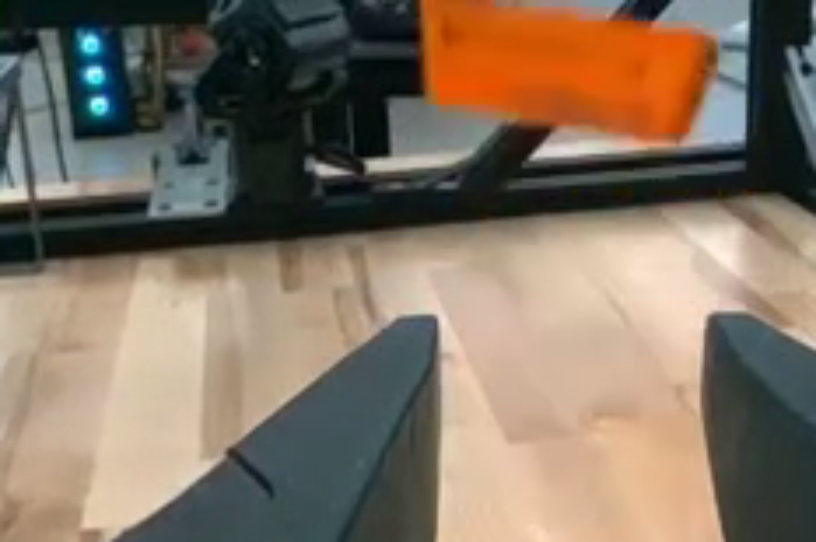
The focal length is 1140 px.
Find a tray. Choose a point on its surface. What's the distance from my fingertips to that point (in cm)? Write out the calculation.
Where the fingertips would meet: pixel (581, 357), depth ≈ 11.0 cm
Tray: pixel (558, 71), depth ≈ 56.8 cm
Forward = object depth - fingertip depth = 56.8 - 11.0 = 45.8 cm
Right of the fingertips ≈ 3.1 cm
Down from the fingertips ≈ -6.3 cm
Total distance = √(forward² + right² + down²) = √(45.8² + 3.1² + (-6.3)²) = 46.3 cm
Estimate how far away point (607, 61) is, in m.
0.56
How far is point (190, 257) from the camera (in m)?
0.72
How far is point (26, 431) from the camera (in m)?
0.51
